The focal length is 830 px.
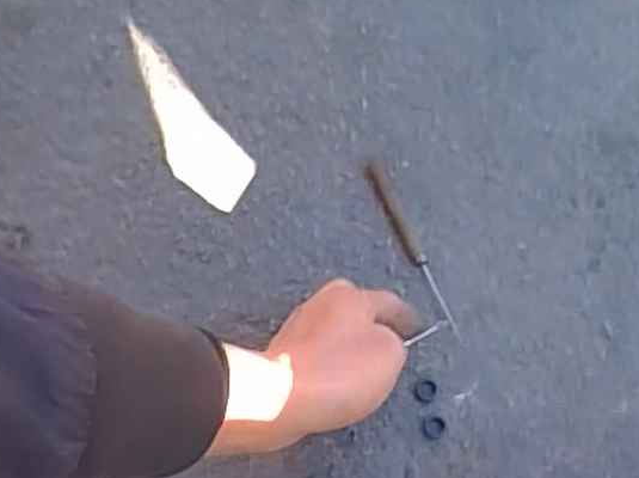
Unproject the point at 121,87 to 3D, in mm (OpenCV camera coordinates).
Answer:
(-157, -120, 679)

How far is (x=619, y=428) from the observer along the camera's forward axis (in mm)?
537

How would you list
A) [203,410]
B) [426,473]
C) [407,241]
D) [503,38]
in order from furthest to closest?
[503,38]
[407,241]
[426,473]
[203,410]

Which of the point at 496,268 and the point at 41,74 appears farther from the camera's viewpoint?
the point at 41,74

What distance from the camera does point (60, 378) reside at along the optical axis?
29.1 centimetres

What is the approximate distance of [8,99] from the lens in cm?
67.8

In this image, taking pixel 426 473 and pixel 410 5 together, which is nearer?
pixel 426 473

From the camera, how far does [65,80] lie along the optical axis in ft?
2.212

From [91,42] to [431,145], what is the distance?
29.3cm

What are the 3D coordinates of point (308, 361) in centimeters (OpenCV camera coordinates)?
(-0.5, 6.3, 42.2)

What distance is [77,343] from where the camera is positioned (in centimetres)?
30.0

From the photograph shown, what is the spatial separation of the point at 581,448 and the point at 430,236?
18.4 centimetres

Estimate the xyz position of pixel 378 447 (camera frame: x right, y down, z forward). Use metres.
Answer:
(0.040, 0.141, 0.551)

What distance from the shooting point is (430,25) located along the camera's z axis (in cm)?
67.4

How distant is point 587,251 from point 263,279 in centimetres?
23.6

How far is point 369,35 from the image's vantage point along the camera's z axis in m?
0.671

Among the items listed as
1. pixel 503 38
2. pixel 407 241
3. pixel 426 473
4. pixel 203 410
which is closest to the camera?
pixel 203 410

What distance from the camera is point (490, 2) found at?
0.676 metres

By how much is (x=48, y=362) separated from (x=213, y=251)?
33.4cm

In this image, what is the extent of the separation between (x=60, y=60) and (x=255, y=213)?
21.1 cm

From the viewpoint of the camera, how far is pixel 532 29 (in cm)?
66.2

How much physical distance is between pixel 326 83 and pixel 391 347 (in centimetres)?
27.5

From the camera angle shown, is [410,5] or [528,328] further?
[410,5]
